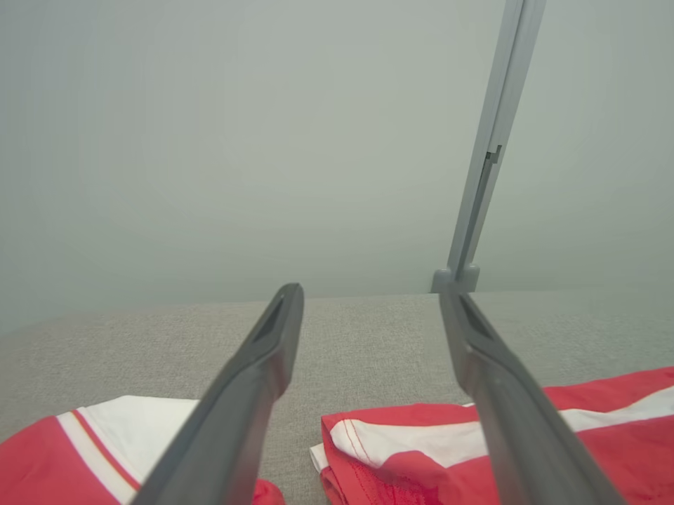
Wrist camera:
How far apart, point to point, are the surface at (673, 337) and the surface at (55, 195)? approximately 0.879 m
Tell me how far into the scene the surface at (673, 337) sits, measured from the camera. approximately 0.361 m
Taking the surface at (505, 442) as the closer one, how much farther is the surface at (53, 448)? approximately 0.157 m
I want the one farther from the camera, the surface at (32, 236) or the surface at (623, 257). the surface at (623, 257)
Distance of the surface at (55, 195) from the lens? approximately 0.569 m
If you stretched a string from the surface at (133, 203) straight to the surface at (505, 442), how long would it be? approximately 0.649 m
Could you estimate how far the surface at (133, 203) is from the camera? approximately 0.592 m
